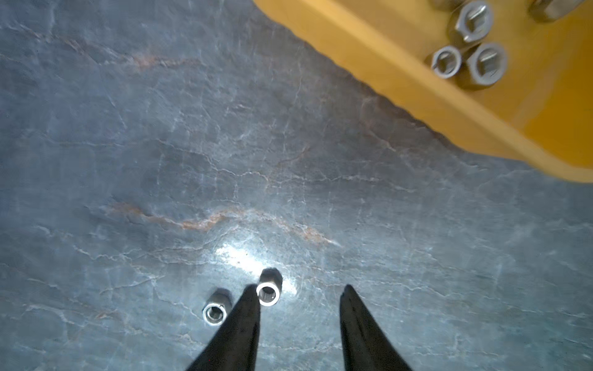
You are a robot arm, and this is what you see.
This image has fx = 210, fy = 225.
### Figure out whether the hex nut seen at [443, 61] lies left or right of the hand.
right

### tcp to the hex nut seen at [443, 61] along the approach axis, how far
approximately 9.5 centimetres

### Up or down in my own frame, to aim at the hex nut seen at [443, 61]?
up

